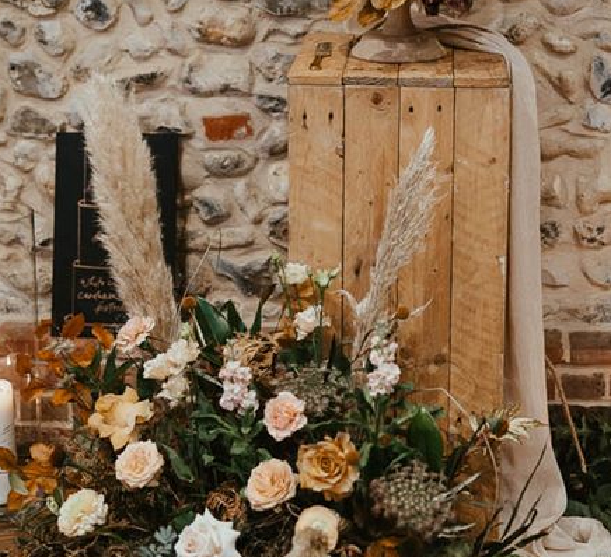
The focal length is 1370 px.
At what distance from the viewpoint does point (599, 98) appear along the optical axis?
3.18m

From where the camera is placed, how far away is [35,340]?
3322 millimetres

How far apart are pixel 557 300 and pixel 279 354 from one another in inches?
36.0

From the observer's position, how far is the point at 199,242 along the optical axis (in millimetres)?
3360

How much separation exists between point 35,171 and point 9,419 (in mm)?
621

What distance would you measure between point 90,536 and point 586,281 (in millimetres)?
1346

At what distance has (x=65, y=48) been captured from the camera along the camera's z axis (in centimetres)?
327

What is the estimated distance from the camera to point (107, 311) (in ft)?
10.9

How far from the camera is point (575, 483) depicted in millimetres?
3093

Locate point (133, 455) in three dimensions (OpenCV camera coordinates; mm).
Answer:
(-301, 312, 2434)

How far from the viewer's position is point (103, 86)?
104 inches

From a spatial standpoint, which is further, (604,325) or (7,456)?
(604,325)

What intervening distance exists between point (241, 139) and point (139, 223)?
2.37 ft

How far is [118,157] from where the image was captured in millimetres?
2608

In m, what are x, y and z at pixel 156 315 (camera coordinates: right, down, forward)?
(-0.29, 0.07, 2.67)

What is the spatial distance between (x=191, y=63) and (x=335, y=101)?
72cm

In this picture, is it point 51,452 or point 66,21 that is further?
point 66,21

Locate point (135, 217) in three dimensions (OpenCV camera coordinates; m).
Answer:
(-0.32, -0.11, 2.62)

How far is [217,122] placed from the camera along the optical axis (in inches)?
129

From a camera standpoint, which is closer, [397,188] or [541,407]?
[397,188]

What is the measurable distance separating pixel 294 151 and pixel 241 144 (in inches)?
25.6
